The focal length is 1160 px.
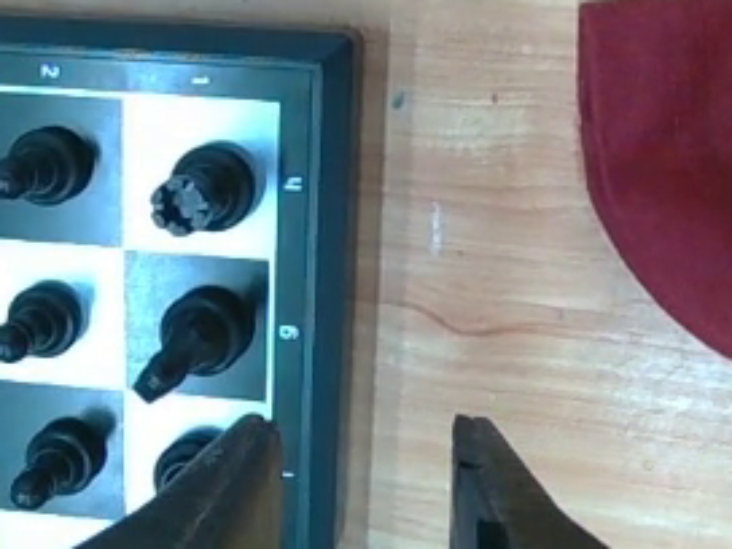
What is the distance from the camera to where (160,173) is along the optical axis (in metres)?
0.24

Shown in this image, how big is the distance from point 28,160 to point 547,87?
10.7 centimetres

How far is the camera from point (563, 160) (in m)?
0.25

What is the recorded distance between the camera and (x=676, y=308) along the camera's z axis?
222 millimetres

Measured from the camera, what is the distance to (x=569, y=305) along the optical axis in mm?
254

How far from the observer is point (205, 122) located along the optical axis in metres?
0.24

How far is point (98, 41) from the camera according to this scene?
237 mm

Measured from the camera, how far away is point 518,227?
25.1 centimetres

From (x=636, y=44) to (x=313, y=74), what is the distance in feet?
0.21

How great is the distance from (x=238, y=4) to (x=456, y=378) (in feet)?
0.31

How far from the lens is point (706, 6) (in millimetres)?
231

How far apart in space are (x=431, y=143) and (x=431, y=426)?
0.212 ft

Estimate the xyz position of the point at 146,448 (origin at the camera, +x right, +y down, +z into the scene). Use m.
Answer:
(-0.048, 0.038, 0.257)

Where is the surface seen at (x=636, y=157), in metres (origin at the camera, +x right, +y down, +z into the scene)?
(0.054, -0.023, 0.231)

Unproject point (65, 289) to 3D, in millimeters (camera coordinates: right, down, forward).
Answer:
(-64, 3, 251)

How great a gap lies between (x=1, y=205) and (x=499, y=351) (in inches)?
4.42

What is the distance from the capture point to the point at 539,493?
0.370 feet
